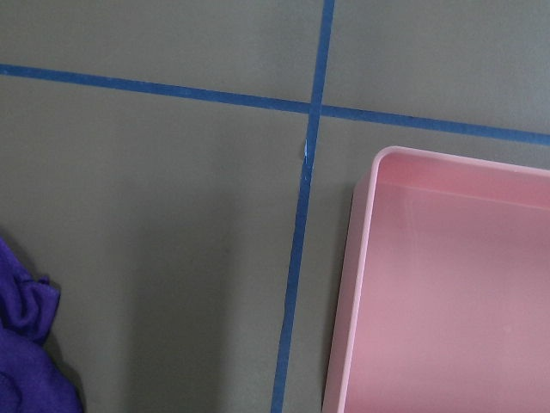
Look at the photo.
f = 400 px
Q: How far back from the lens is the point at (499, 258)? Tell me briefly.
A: Roughly 0.353 meters.
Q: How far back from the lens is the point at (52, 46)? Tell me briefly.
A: Roughly 0.365 meters.
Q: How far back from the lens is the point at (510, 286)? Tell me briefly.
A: Roughly 0.352 meters.
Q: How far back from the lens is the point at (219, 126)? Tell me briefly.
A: Roughly 0.363 meters.
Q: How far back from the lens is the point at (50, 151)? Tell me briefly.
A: Roughly 0.362 meters.
